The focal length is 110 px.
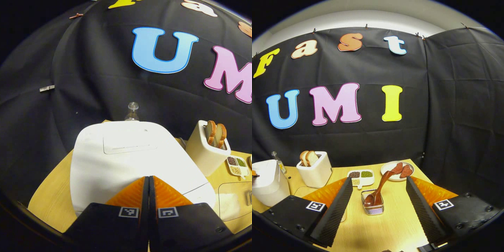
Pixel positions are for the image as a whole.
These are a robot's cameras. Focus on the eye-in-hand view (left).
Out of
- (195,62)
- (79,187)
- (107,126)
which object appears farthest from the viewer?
(195,62)

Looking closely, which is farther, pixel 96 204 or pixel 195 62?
pixel 195 62

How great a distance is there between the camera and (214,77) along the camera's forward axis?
0.36 metres

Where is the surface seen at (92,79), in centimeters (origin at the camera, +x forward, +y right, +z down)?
(54.8, -19.4, -28.6)

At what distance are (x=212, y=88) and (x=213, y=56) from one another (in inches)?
7.66

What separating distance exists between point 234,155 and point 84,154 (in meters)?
0.71

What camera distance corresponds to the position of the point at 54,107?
0.64 m

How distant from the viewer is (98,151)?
20.7 centimetres

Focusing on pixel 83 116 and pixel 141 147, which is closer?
pixel 141 147

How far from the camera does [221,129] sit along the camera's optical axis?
268 mm

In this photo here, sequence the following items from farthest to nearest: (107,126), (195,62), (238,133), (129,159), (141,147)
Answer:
(238,133) > (195,62) > (107,126) > (141,147) > (129,159)

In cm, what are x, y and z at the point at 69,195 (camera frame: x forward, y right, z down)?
(25.7, -19.5, 24.3)

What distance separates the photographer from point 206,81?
1.277 feet

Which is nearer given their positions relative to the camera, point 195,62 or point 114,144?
point 114,144

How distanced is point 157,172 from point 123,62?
546 mm

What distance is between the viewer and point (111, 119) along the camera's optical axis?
0.64 meters

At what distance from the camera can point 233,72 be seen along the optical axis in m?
0.29

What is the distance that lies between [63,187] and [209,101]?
0.74 m

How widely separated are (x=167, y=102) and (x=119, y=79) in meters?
0.28

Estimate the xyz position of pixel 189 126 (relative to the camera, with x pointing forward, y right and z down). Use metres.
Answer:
(0.528, 0.338, -0.001)

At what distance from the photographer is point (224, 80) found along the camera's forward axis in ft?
1.12

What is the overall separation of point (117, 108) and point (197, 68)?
0.47 m

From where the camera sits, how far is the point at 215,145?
27.7cm
